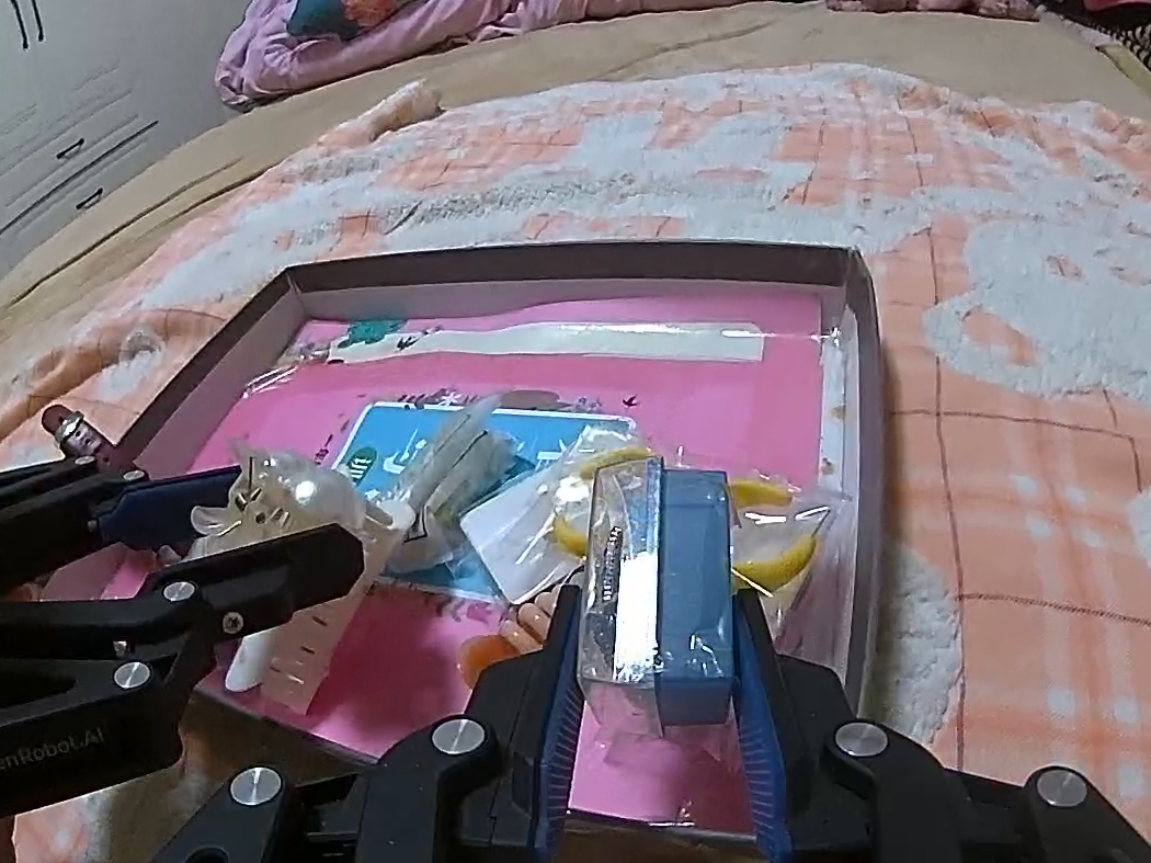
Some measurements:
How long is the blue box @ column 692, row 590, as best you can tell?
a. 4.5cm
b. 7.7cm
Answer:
a
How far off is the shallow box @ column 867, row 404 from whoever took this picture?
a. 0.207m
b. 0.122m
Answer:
a
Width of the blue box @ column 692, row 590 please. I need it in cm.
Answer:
1.2cm
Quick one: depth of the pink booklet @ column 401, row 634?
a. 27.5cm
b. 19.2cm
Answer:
b
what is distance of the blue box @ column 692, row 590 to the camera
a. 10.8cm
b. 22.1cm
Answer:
a
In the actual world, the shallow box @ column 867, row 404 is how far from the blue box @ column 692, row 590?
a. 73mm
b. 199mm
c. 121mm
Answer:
c
